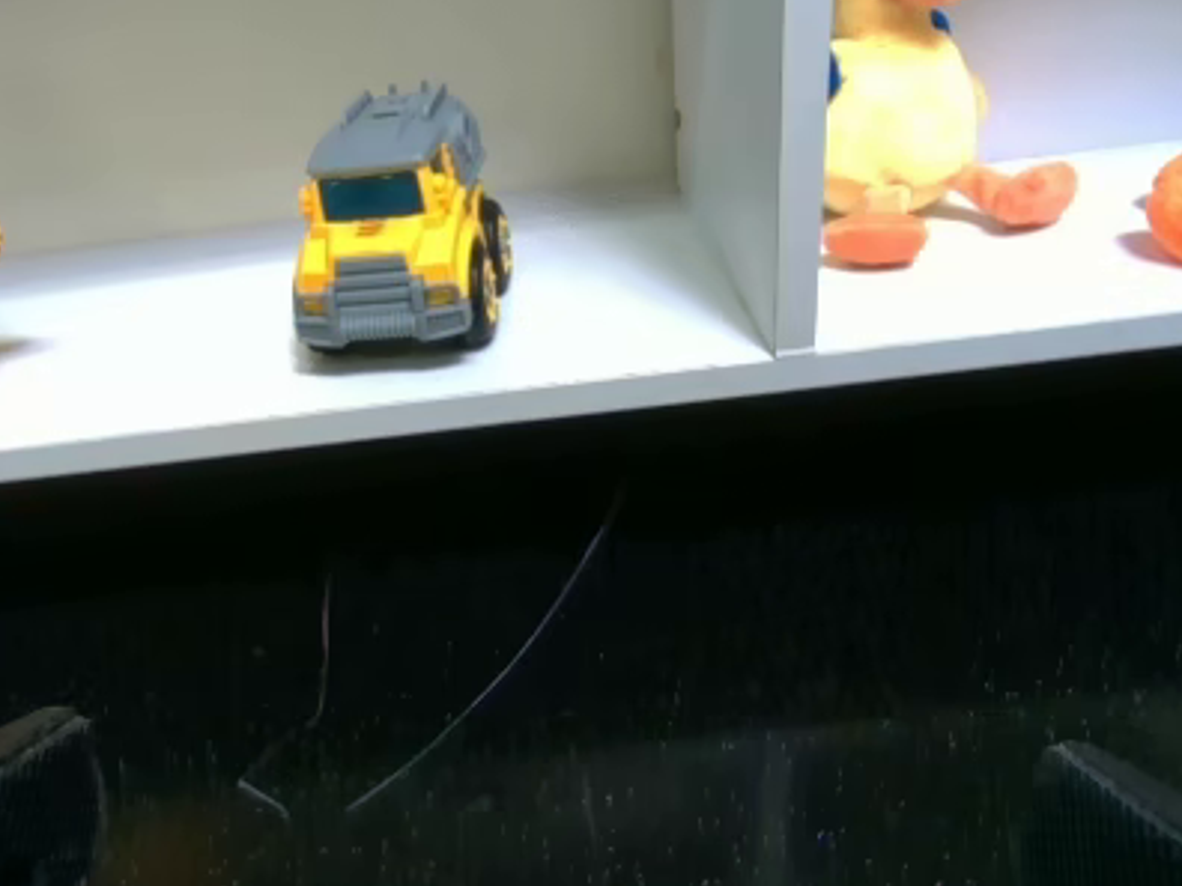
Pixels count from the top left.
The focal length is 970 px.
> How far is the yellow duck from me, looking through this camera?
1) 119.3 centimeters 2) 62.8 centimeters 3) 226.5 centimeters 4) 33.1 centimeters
4
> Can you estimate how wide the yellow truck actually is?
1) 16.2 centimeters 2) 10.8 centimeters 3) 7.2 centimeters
3
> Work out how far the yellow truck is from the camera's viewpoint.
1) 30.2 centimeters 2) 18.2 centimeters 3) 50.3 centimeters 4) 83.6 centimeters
1
